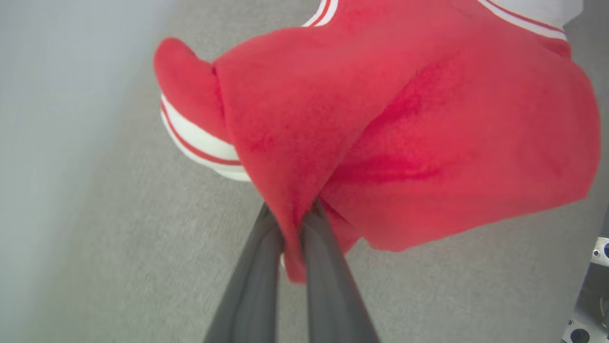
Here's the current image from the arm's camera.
The camera sees pixel [141, 323] at a depth of 21.7 centimetres.
The segment joining pixel [153, 284] and pixel [146, 184] has a length of 10.1 centimetres.
Seen from the camera, pixel [146, 184] lies at a depth of 24.5 centimetres.
The distance between the lens and pixel [470, 327] is 18.0 centimetres.
Comparing pixel [153, 284] with pixel [233, 13], the nearer to the camera is pixel [153, 284].
The camera is separated from pixel [486, 236] by 18.9 centimetres.
